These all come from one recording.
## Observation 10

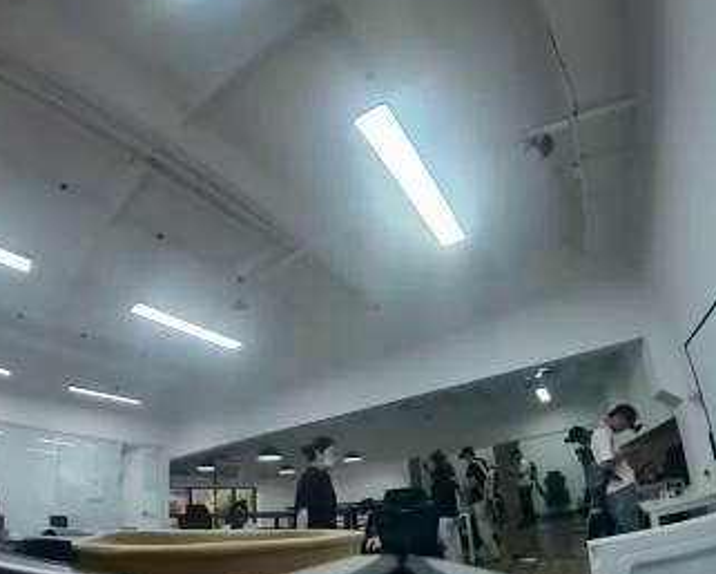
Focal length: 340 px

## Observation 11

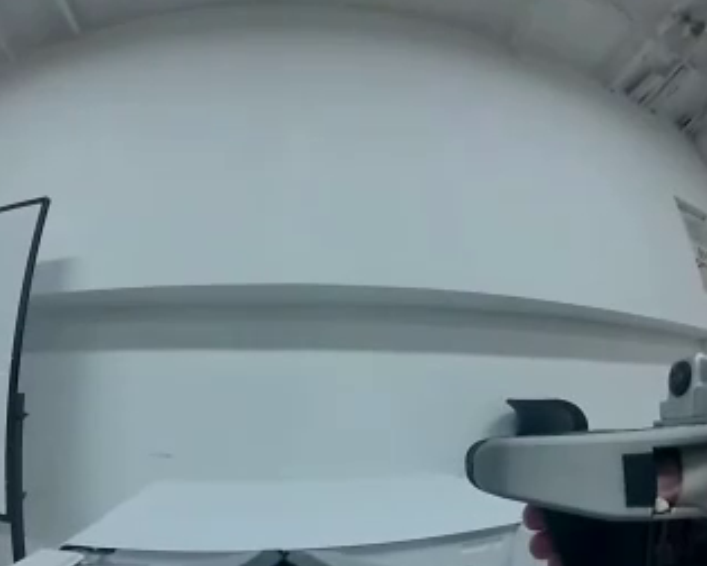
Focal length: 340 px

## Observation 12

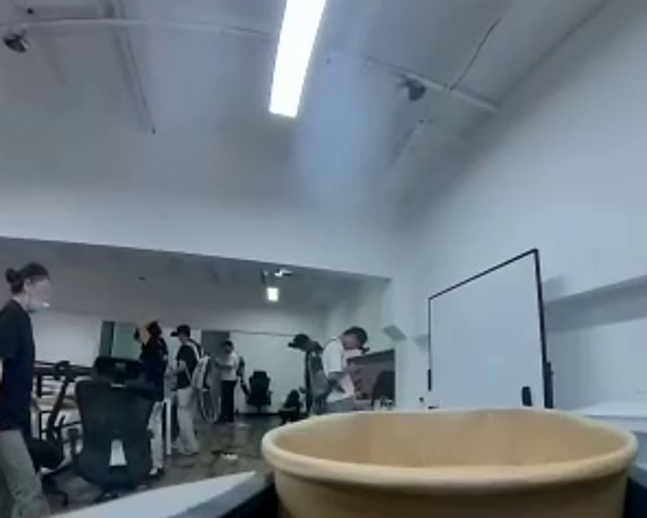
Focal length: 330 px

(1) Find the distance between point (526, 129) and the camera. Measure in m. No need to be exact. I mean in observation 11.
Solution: The camera is 1.6 meters from point (526, 129).
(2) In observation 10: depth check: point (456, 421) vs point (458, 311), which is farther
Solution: Probably point (456, 421).
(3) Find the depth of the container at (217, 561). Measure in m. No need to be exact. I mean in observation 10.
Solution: 0.1 meters or so.
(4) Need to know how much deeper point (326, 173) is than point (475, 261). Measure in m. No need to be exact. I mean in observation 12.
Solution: It's 1.6 meters farther away.
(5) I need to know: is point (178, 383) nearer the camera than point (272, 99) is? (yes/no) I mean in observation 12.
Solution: No.
